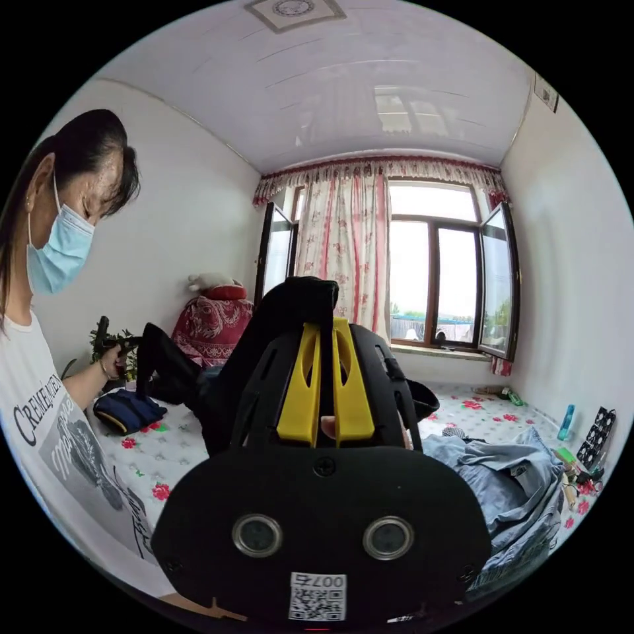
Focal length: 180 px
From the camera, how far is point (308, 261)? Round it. 219cm.
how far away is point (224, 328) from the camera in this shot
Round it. 159cm.
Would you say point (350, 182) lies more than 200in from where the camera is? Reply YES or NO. NO.
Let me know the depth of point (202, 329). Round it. 154cm.
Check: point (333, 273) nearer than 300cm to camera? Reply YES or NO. YES.
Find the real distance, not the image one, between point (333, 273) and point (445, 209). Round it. 182cm.
